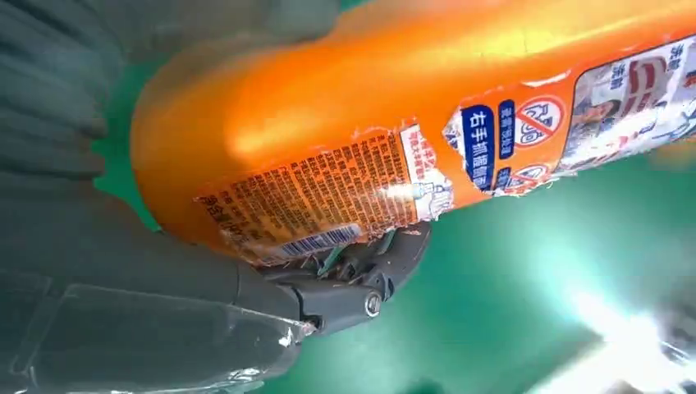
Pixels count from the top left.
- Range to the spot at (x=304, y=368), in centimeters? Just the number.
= 31.0
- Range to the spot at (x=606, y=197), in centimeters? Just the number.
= 32.2
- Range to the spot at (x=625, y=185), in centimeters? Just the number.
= 32.0
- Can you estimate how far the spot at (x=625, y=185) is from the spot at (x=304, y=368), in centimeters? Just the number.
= 33.2
